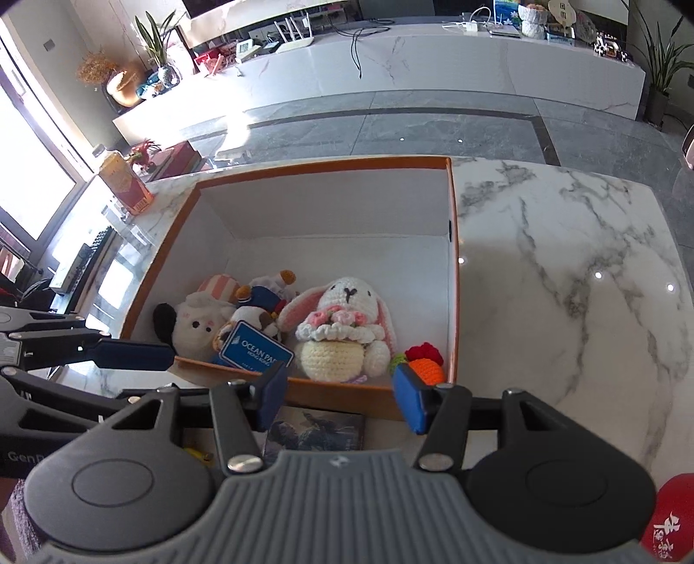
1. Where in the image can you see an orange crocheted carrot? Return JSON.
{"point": [423, 360]}
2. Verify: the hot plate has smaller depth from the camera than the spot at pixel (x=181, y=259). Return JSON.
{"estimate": null}
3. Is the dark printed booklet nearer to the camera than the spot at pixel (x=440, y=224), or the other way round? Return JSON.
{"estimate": "dark printed booklet"}
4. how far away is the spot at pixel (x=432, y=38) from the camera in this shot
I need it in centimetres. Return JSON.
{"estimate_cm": 109.5}
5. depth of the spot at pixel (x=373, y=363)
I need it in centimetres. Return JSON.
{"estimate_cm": 26.6}
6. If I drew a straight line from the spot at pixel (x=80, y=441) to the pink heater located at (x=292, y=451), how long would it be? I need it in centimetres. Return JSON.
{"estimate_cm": null}
